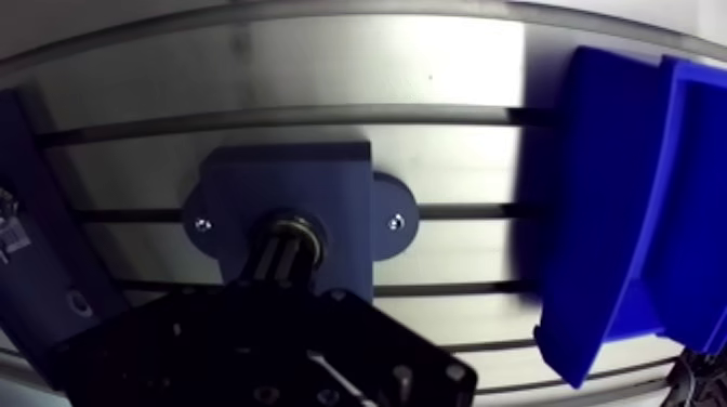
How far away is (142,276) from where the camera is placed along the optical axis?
0.754 ft

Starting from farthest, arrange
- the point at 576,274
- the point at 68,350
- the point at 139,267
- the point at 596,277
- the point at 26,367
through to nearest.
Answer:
the point at 26,367 → the point at 139,267 → the point at 576,274 → the point at 596,277 → the point at 68,350

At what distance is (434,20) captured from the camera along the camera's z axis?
0.161m

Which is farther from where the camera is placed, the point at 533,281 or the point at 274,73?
the point at 533,281

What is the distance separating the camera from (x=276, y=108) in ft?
0.610

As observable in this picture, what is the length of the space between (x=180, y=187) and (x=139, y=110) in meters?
0.046

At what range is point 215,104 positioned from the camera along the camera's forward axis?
18.0 centimetres

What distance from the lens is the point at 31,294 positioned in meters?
0.235

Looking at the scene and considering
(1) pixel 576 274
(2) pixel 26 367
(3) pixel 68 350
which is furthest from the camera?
(2) pixel 26 367

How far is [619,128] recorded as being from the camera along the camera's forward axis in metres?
0.134

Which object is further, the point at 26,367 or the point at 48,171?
the point at 26,367

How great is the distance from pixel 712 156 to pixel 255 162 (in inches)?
9.24

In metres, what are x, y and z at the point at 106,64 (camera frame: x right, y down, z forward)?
(-0.125, -0.075, 0.168)

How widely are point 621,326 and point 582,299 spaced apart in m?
0.073

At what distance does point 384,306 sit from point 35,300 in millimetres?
259

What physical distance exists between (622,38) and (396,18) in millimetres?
114

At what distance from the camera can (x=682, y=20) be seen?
149mm

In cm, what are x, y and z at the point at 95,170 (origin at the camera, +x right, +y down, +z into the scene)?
(-14.7, -2.5, 19.6)

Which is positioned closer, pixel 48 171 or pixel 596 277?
pixel 596 277

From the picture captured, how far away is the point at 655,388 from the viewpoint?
0.279 meters

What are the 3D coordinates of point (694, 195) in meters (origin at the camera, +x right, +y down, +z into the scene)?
(0.190, -0.011, 0.179)

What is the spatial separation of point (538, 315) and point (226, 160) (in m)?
0.203

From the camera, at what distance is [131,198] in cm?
20.4
